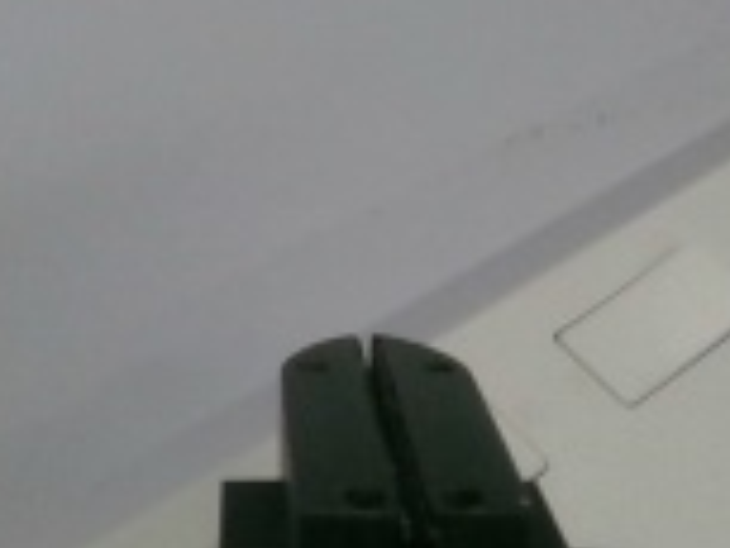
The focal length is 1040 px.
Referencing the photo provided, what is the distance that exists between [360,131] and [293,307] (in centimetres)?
4.5

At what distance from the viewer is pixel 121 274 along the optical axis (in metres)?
0.17

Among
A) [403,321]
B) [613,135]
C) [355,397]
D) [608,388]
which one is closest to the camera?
[355,397]

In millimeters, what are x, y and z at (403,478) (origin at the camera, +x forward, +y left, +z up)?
(85, -3, -17)

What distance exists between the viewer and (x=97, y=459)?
143 mm

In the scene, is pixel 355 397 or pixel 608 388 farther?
pixel 608 388

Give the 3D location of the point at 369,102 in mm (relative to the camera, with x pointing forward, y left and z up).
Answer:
(203, 0, 32)

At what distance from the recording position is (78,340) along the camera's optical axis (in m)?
0.15

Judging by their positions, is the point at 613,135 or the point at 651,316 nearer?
the point at 651,316

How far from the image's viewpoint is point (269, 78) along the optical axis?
202 mm

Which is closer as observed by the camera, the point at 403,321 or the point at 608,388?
the point at 608,388

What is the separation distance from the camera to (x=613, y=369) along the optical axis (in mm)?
138

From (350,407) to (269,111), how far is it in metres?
0.11

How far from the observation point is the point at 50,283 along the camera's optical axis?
161 mm

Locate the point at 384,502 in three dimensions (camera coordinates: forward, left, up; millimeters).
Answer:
(79, -1, -18)

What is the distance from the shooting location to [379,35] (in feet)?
0.71

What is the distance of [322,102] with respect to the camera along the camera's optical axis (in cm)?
20.1

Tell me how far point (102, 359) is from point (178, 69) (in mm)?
69

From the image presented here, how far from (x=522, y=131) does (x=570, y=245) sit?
0.096ft

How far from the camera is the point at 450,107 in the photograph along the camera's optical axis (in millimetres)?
206

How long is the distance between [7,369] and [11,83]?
0.06 m

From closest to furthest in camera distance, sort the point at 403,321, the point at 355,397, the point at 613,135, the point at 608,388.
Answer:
1. the point at 355,397
2. the point at 608,388
3. the point at 403,321
4. the point at 613,135
